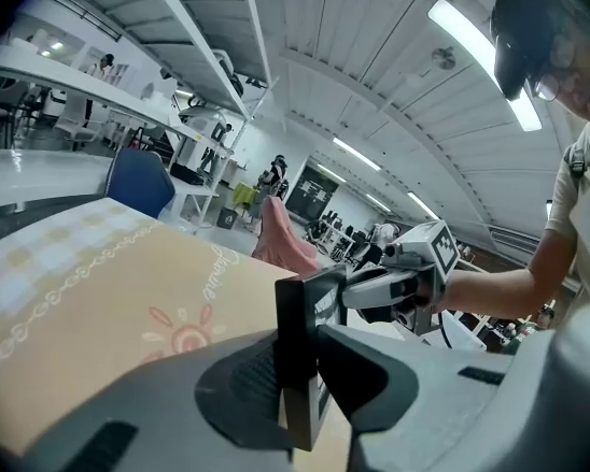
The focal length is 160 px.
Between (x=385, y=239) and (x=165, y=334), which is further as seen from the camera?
(x=385, y=239)

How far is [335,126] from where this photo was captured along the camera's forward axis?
314.8cm

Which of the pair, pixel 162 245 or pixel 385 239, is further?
pixel 385 239

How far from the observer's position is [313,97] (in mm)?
2445

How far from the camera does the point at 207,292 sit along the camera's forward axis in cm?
20.6

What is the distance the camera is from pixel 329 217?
15.460ft

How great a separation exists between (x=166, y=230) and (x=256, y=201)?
273.1cm

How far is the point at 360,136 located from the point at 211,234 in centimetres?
345.9

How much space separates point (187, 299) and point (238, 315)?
71 mm

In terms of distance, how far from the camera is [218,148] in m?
1.217

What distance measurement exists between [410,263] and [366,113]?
318.8 centimetres

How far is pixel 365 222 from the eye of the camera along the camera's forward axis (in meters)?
4.783

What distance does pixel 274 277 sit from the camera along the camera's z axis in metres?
0.344

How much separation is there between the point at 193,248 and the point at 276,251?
880 millimetres

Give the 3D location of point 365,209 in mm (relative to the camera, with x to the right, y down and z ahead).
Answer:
(2123, -837, 4661)

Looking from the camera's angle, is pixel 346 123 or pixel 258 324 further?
pixel 346 123

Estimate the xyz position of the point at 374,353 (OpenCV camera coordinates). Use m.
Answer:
(0.037, 0.055, 0.061)

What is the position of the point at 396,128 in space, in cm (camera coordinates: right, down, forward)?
(170.2, -187.3, 223.7)

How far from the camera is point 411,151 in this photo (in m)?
2.566

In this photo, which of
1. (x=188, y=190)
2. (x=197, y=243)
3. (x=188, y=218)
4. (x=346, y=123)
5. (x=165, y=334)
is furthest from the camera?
(x=346, y=123)

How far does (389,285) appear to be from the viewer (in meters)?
0.168

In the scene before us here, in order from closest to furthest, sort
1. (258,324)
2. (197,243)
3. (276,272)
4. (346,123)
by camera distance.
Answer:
(258,324)
(197,243)
(276,272)
(346,123)

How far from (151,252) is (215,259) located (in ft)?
0.368
